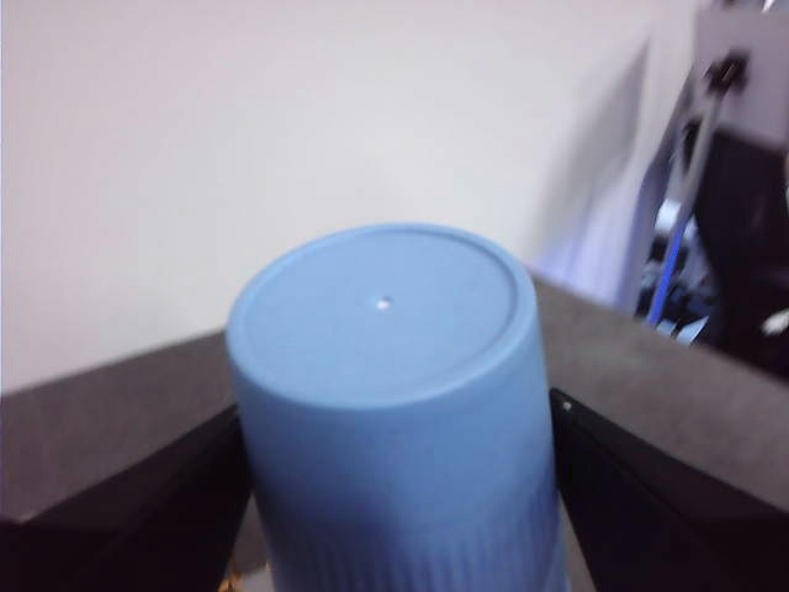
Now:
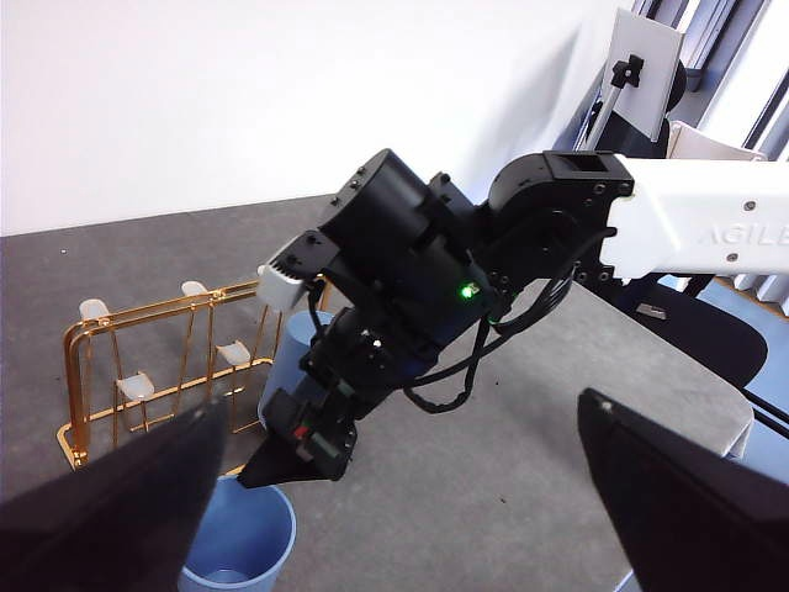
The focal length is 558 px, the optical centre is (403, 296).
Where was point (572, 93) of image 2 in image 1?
[656, 113]
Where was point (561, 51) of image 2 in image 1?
[635, 64]
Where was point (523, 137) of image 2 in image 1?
[603, 178]
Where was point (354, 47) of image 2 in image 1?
[362, 107]
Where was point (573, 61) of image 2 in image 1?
[650, 76]
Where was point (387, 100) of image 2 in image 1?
[419, 164]
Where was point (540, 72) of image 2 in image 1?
[610, 96]
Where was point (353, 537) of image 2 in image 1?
out of view
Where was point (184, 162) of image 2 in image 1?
[165, 285]
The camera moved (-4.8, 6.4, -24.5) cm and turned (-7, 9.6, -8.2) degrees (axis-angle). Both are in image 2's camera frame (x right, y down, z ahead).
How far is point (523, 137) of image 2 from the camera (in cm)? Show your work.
Same point in image 1: (603, 178)
Lens distortion: small
Corrected for the turn = (603, 178) rotated by (7, -9.6, 8.2) degrees = (526, 135)
Disparity in x = 526 − 523 = 3 px, too small to triangulate
Depth by eye ≈ 141.3 cm
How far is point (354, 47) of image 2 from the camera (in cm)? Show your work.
Same point in image 1: (362, 107)
Lens distortion: small
Corrected for the turn = (362, 107) rotated by (7, -9.6, 8.2) degrees = (296, 11)
Disparity in x = 296 − 354 = -58 px
Pixels from centre = 296 − 403 = -107 px
Depth = (focal length × move right − pixels from centre × move ahead) / disparity = (558 × (-4.8) − (-107) × (-24.5)) / (-58) = (-2678.4 − 2621.5) / (-58) = -5299.9 / (-58) = 91.4 cm
